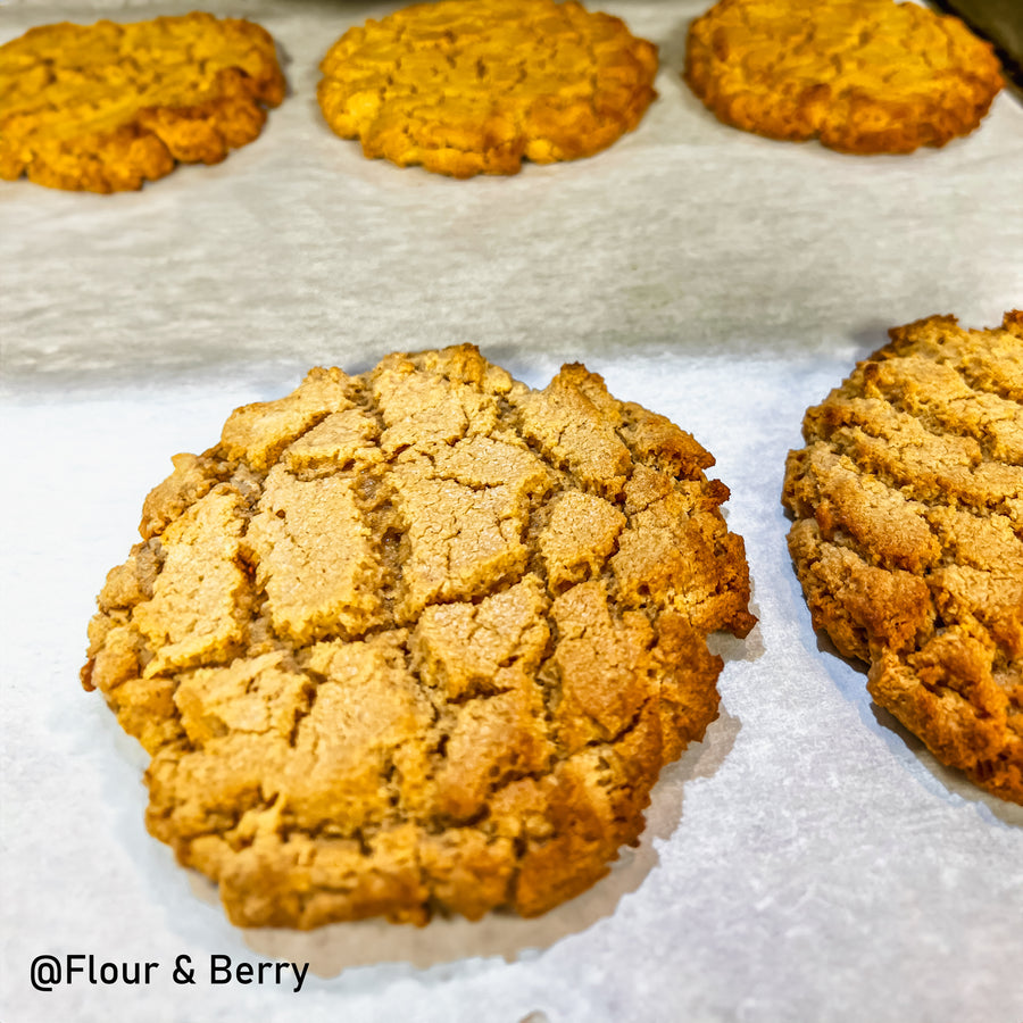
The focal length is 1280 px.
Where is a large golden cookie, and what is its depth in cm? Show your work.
Location: (419, 641)
Edge pixels: (147, 773), (724, 496)
Apparent size = √((724 − 147)² + (773 − 496)²) = 640 px
Actual size ≈ 9.2 cm
Distance from the camera = focal length × actual size ÷ apparent size = 1280 × 9.2 ÷ 640 = 18.4 cm
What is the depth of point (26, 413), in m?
0.231
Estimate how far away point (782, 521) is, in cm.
21.3
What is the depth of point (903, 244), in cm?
24.1
